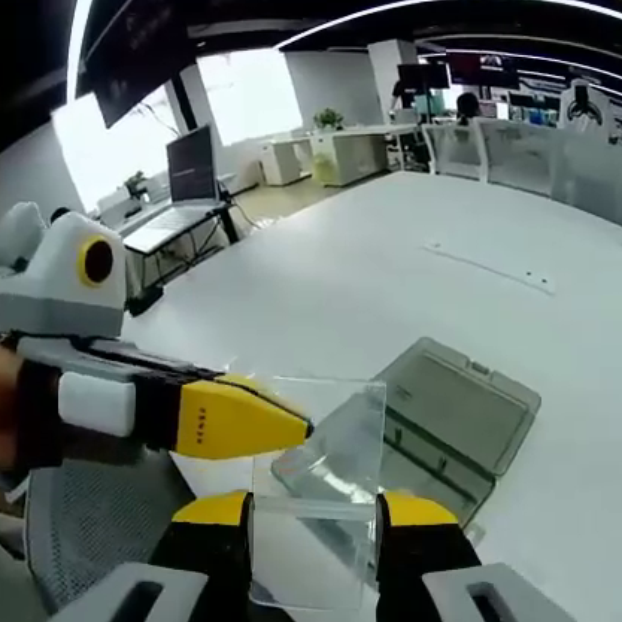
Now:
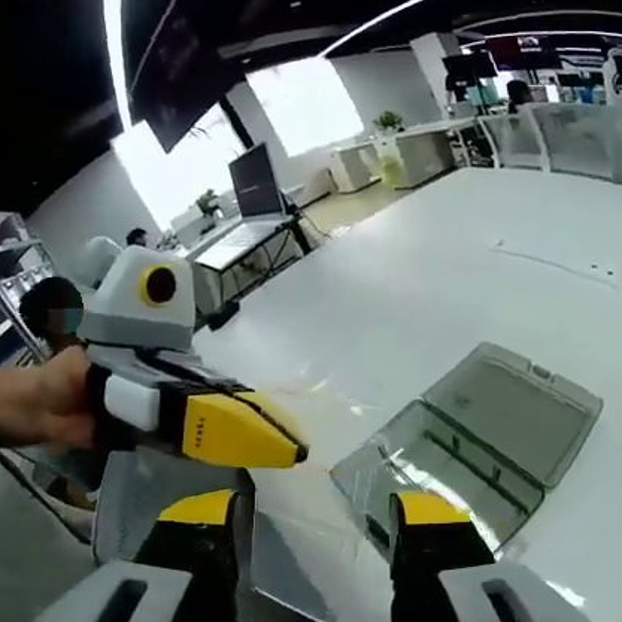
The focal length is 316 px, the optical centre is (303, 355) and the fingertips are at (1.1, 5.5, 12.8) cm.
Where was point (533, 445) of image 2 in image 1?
[476, 436]
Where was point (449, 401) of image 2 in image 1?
[391, 394]
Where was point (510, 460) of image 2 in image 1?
[457, 451]
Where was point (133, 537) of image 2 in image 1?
[66, 543]
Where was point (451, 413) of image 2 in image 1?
[393, 406]
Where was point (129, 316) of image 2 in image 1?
[64, 299]
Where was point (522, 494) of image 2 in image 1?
[470, 484]
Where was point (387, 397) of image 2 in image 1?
[322, 389]
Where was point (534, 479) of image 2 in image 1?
[483, 469]
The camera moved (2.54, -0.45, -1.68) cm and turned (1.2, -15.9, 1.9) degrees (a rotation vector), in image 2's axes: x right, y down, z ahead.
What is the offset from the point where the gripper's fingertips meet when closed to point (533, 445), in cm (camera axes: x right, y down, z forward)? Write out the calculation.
Match in image 1: (476, 436)
Lens distortion: too large to triangulate
Estimated depth: about 22.1 cm
Right of the camera: about 20.7 cm
Down from the camera: about 8.1 cm
From the fingertips = (right, down, depth) - fingertips = (20.7, 8.1, 22.1) - (1.1, 5.5, 12.8) = (19.6, 2.6, 9.3) cm
Between the fingers? no
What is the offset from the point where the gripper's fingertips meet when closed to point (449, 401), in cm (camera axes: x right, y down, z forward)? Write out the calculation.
Match in image 1: (391, 394)
Lens distortion: too large to triangulate
Estimated depth: about 29.6 cm
Right of the camera: about 14.9 cm
Down from the camera: about 4.8 cm
From the fingertips = (right, down, depth) - fingertips = (14.9, 4.8, 29.6) - (1.1, 5.5, 12.8) = (13.8, -0.7, 16.8) cm
Between the fingers? no
